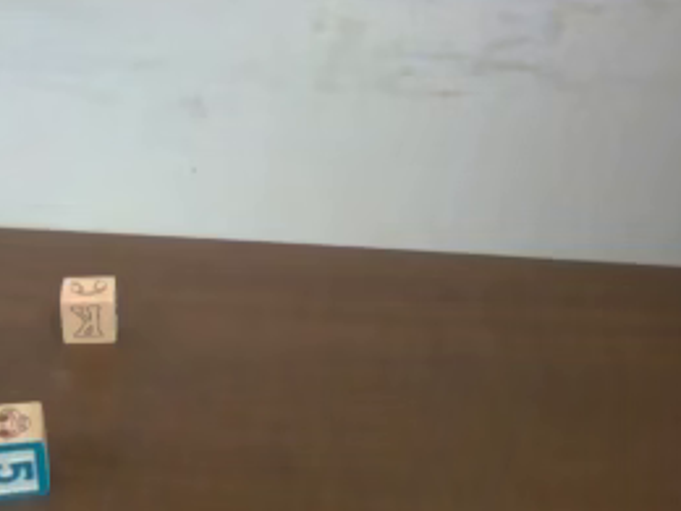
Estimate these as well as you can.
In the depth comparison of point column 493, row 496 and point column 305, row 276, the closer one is point column 493, row 496.
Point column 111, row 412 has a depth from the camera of 415 mm.
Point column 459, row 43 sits 578 mm from the camera.
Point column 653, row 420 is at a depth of 461 mm.
